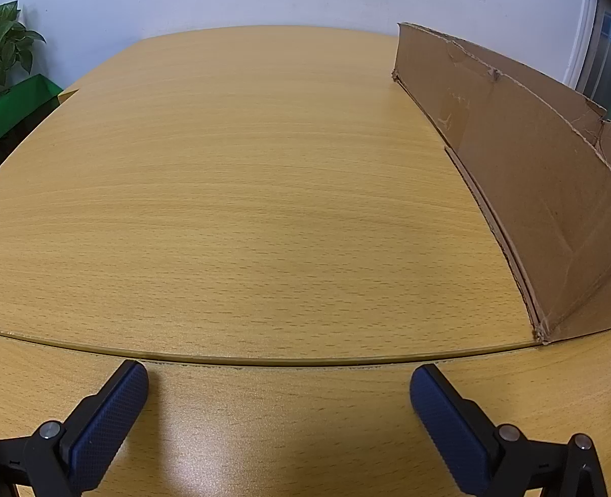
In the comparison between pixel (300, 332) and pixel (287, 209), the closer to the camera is pixel (300, 332).
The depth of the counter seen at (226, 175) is 6.9 inches.
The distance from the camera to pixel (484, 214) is 6.8 inches.
